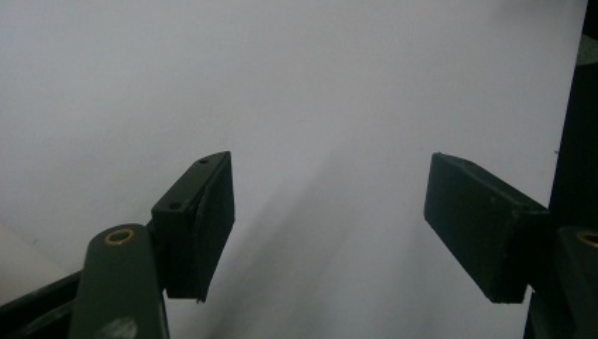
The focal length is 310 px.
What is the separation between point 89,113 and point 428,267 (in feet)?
0.568

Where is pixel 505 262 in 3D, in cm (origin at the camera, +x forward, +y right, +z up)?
(7.0, 4.8, -2.1)

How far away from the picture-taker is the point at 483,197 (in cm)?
7.7

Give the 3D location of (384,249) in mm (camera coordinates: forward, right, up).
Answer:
(135, 38, -35)

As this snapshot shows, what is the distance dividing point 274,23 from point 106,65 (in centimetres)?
9.9

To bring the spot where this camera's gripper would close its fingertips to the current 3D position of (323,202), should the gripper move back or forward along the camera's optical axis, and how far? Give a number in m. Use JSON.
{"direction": "forward", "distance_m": 0.030}

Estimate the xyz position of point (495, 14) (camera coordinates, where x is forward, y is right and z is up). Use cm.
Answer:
(22.5, 14.6, 11.5)

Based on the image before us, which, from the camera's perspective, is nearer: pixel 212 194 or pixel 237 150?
pixel 212 194

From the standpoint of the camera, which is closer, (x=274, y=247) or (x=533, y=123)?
(x=274, y=247)

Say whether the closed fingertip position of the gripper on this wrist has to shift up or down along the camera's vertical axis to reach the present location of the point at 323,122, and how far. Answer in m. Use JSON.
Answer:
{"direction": "up", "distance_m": 0.027}

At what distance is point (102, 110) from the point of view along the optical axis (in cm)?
14.9

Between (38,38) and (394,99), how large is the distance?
19.7 cm

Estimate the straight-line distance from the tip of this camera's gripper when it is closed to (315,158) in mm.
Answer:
40

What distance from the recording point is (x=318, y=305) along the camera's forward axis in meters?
0.121

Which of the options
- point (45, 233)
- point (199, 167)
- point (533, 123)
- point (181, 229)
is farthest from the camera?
point (533, 123)

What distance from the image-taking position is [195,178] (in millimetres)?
81

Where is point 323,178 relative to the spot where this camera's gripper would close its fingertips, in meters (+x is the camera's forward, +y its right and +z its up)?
(0.035, 0.002, -0.002)

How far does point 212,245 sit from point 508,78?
21.0cm

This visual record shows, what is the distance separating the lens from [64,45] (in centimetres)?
16.4

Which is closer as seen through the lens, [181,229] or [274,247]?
[181,229]

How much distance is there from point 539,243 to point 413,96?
0.411ft

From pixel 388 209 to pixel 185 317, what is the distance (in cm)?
9.7

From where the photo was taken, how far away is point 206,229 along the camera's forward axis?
0.076 m

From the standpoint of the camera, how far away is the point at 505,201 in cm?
7.0

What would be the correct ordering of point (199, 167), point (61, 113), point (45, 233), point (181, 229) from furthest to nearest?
point (61, 113), point (45, 233), point (199, 167), point (181, 229)

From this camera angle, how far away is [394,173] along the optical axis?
15.3 cm

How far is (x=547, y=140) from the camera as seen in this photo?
0.175m
